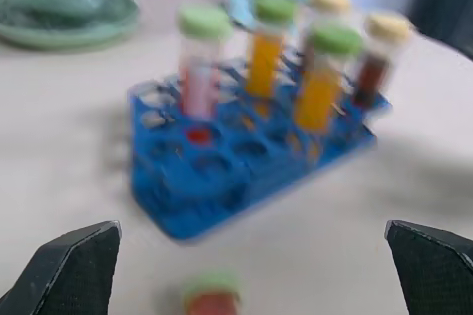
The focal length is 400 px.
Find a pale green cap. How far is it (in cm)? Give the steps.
Position in the image: (201, 21)
Opposite edges: (178, 22), (229, 22)
Apparent size = 229 − 178 = 51 px
Actual size ≈ 3.5 cm
Depth = focal length × actual size ÷ apparent size = 400 × 3.5 ÷ 51 = 27.5 cm
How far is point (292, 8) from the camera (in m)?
0.30
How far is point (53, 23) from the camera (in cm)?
47.2
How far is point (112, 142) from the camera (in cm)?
34.9
